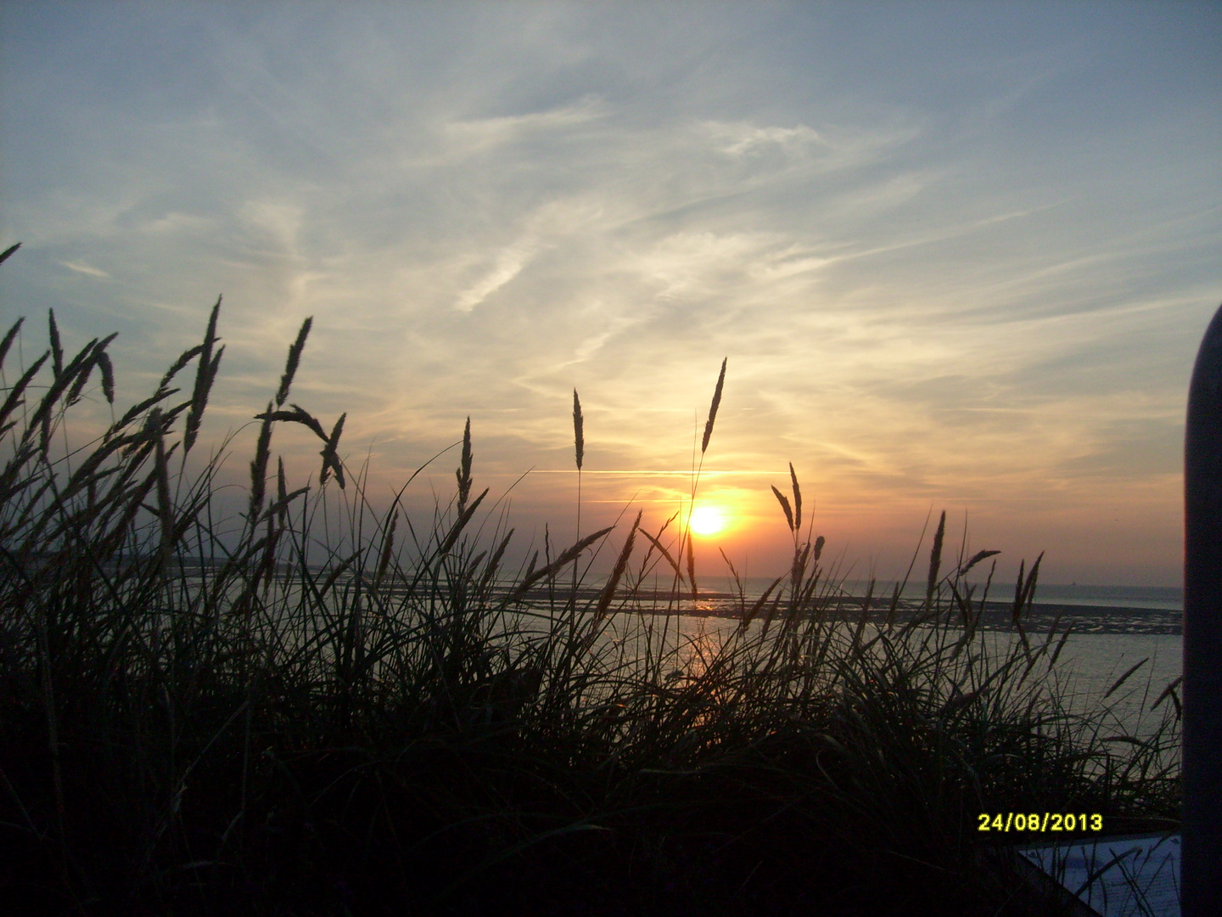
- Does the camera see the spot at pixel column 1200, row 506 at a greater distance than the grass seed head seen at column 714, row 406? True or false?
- False.
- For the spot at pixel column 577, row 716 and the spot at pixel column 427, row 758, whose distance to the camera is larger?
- The spot at pixel column 577, row 716.
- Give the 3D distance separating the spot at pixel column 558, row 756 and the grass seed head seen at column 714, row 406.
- 21.9 inches.
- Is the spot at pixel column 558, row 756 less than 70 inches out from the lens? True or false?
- True.
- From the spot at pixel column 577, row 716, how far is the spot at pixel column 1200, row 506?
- 24.9 inches.
